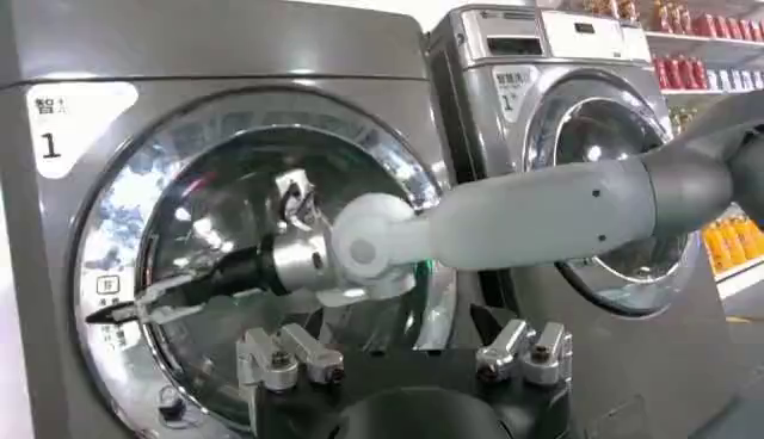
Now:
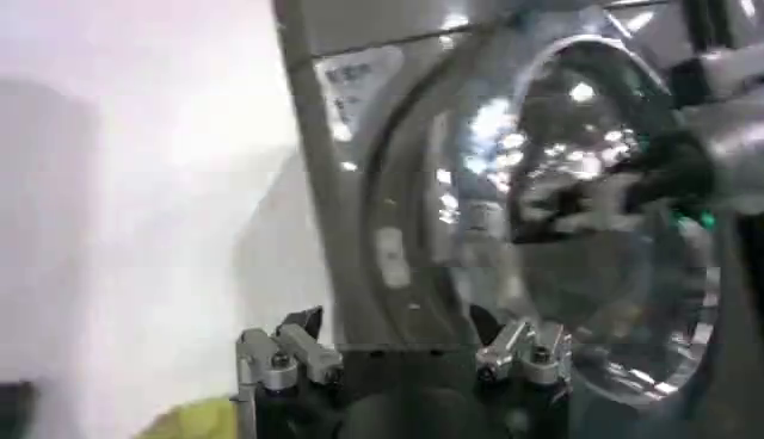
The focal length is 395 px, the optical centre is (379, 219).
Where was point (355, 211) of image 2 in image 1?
[61, 259]
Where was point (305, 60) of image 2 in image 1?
[14, 84]
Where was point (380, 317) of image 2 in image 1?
[81, 384]
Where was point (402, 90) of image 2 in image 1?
[138, 129]
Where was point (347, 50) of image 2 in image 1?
[73, 81]
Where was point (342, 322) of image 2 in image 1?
[33, 394]
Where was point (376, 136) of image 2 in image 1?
[99, 176]
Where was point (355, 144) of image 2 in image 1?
[69, 183]
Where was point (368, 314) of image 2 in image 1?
[66, 381]
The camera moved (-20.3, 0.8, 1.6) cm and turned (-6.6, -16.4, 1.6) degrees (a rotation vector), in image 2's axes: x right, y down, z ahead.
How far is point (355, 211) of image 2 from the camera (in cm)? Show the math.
Match in image 1: (61, 259)
Lens distortion: small
Without the rotation = (61, 259) rotated by (6.6, 16.4, -1.6) degrees = (217, 216)
Shift in x = 217 - 355 = -138 px
Pixels from centre = 217 - 379 = -162 px
Depth = (focal length × move right - pixels from centre × move ahead) / shift = (395 × (-20.3) - (-162) × 1.6) / (-138) = (-8018.5 - (-259.2)) / (-138) = -7759.3 / (-138) = 56.2 cm
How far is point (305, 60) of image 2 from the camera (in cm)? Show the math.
Match in image 1: (14, 84)
Lens distortion: small
Without the rotation = (14, 84) rotated by (6.6, 16.4, -1.6) degrees = (171, 69)
Shift in x = 171 - 305 = -134 px
Pixels from centre = 171 - 379 = -208 px
Depth = (focal length × move right - pixels from centre × move ahead) / shift = (395 × (-20.3) - (-208) × 1.6) / (-134) = (-8018.5 - (-332.8)) / (-134) = -7685.7 / (-134) = 57.4 cm
